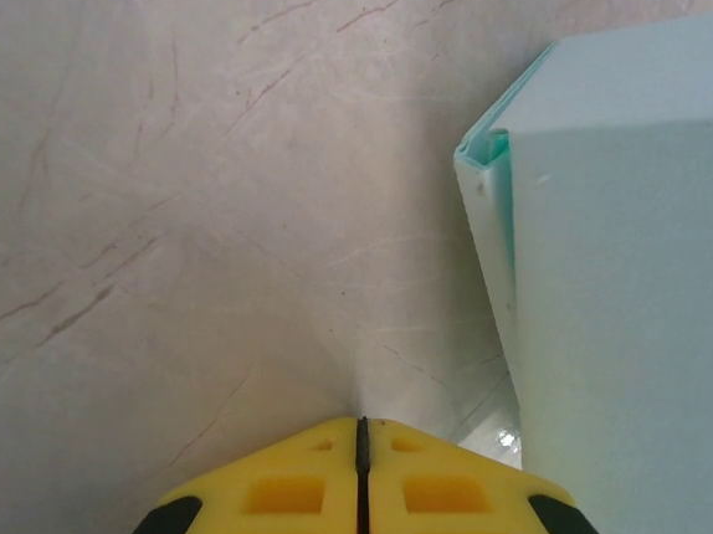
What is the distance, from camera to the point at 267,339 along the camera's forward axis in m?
0.08

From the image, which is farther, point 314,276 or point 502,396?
point 502,396

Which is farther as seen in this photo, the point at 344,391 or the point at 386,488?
the point at 344,391

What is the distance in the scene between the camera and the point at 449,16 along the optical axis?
76 millimetres

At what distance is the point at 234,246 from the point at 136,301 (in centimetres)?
1.4

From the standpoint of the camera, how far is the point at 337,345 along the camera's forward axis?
0.08 meters

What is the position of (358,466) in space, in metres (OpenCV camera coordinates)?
(0.000, 0.029, 0.070)

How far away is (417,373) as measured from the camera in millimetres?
100

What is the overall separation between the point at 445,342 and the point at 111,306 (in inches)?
2.55

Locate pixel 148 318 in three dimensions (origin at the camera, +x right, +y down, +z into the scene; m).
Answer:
(-0.027, 0.007, 0.064)

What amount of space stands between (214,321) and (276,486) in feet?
0.08

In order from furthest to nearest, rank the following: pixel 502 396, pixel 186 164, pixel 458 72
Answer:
1. pixel 502 396
2. pixel 458 72
3. pixel 186 164

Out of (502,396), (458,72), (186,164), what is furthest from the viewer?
(502,396)

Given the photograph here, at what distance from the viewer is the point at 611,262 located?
0.218 feet

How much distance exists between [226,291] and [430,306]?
0.138 feet

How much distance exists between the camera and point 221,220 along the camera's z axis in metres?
0.07

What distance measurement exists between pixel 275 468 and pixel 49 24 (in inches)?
2.39

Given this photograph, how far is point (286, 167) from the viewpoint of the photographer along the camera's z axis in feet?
0.22

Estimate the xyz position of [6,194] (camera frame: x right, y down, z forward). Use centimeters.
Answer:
(-3.7, -0.8, 5.1)

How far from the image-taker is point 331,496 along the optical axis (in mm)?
63

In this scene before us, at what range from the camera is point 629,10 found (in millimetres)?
102

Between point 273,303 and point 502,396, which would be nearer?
point 273,303

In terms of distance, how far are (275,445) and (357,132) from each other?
0.165 feet
